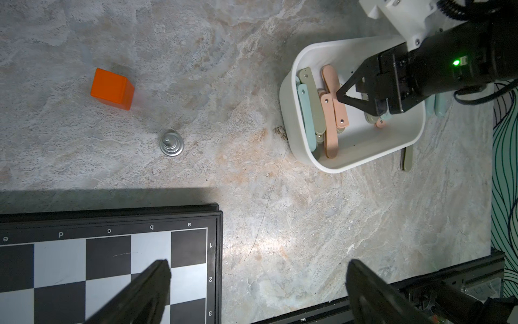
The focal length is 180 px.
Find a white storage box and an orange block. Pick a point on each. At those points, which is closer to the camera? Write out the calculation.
White storage box: at (365, 142), depth ≈ 34.0 cm
Orange block: at (112, 87), depth ≈ 19.5 cm
Depths: 19.5 < 34.0
Closer to the camera: orange block
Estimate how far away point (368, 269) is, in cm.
8.2
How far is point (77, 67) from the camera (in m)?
0.208
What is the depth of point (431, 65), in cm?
19.6
